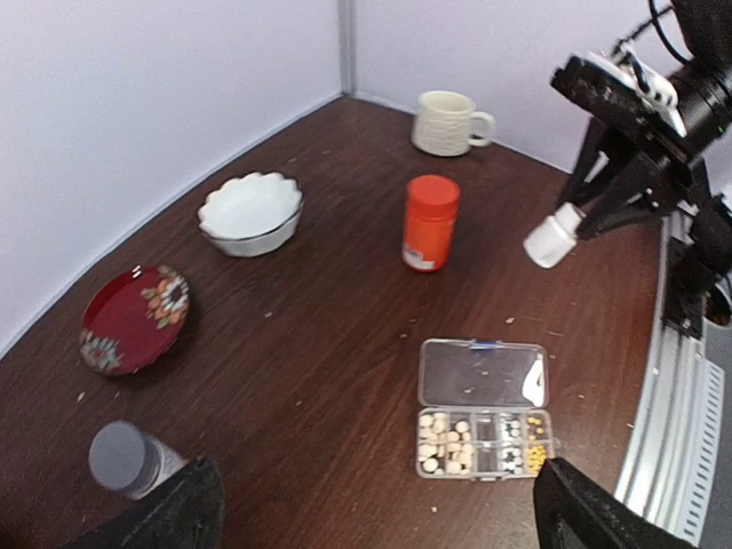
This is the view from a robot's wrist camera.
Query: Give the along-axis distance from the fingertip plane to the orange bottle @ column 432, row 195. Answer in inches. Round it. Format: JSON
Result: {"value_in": 13}
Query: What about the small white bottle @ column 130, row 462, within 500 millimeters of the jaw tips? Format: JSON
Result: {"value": true}
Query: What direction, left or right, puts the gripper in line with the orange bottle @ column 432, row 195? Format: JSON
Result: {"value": "right"}
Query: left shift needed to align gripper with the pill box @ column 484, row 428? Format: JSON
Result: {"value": false}
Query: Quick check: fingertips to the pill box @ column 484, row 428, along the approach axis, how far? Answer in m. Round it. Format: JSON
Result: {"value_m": 0.19}
